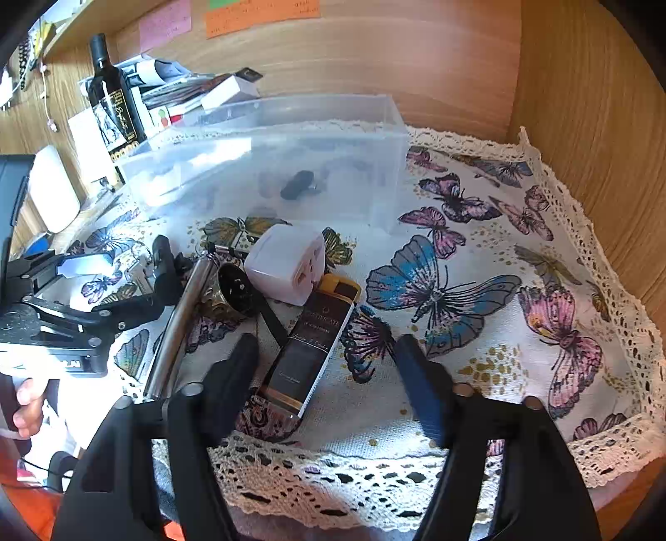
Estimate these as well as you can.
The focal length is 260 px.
viewer distance to the white cube adapter @ column 287, row 268: 5 inches
measured depth of the long metal tube @ column 179, row 316: 5 inches
the point at column 311, row 321 camera depth: 5 inches
the point at column 522, row 247 camera distance: 6 inches
the point at column 155, row 185 observed depth: 7 inches
distance camera to the point at column 478, row 99: 11 inches
range to the point at column 374, row 371: 4 inches
